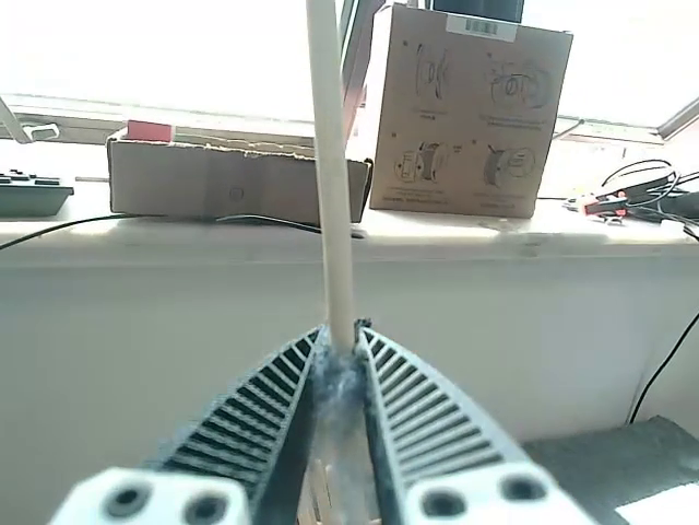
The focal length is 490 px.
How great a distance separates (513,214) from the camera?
0.52m

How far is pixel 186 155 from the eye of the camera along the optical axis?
1.086ft

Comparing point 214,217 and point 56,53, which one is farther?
point 56,53

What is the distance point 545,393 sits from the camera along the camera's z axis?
0.59 meters

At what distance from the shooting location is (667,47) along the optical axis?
104.4 centimetres

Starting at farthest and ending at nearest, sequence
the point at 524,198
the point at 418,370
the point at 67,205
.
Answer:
the point at 524,198 → the point at 67,205 → the point at 418,370

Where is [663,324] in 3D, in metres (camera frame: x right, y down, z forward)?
(0.402, 0.080, 0.631)

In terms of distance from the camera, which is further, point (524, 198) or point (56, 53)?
point (56, 53)

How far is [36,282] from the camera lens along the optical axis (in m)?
0.34

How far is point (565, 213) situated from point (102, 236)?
48.0 centimetres

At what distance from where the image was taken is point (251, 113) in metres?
0.71

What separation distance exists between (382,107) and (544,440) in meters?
0.45

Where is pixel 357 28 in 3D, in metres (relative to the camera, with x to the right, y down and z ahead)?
(0.012, -0.311, 0.662)

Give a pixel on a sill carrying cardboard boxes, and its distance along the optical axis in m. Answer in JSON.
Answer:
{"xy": [472, 108], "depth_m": 0.468}

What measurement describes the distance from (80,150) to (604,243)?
0.61m

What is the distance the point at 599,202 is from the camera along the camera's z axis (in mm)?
562

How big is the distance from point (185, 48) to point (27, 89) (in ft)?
0.65

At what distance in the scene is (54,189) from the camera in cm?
32.0
